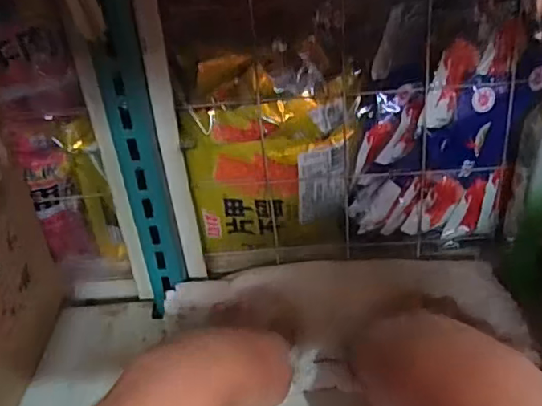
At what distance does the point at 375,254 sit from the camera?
0.520m

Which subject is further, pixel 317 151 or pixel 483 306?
pixel 317 151

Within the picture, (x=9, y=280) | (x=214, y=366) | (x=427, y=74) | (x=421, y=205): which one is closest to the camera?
(x=214, y=366)

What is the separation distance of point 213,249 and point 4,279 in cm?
20.3

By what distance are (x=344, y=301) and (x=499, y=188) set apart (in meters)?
0.174

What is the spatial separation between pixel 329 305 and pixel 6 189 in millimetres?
268

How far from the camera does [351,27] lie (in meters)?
0.471

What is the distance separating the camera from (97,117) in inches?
17.31

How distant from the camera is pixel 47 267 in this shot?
476 mm

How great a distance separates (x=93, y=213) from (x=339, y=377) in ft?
0.949

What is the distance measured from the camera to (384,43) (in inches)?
17.96

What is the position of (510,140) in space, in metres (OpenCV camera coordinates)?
(0.203, -0.053, 0.471)

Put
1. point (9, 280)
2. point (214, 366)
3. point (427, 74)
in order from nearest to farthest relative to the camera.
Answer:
point (214, 366) < point (9, 280) < point (427, 74)

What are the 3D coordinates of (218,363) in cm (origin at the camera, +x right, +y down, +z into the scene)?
(-2.8, 8.5, 28.9)

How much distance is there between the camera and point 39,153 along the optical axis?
19.55 inches

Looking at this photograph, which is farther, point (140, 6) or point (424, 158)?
point (424, 158)

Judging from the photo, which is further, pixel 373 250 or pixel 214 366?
pixel 373 250

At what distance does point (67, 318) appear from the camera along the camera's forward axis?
19.50 inches

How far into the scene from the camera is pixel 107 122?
43.2 centimetres

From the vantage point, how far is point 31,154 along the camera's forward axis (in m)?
0.492

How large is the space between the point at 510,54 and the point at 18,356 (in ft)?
1.453

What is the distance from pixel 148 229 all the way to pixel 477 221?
29.4cm

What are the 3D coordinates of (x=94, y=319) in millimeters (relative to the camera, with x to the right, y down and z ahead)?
(-158, 105, 492)
